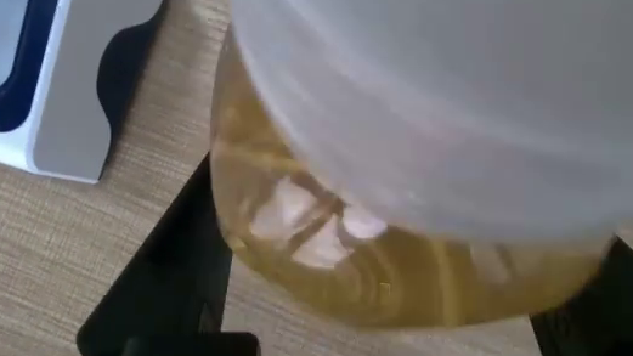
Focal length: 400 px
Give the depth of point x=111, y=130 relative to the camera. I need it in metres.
roughly 0.191m
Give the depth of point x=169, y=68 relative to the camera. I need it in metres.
roughly 0.197m
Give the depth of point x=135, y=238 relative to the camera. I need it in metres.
roughly 0.193m
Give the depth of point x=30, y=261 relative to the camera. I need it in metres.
roughly 0.192m
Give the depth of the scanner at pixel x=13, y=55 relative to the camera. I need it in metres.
roughly 0.143m
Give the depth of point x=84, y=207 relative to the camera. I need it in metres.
roughly 0.194m
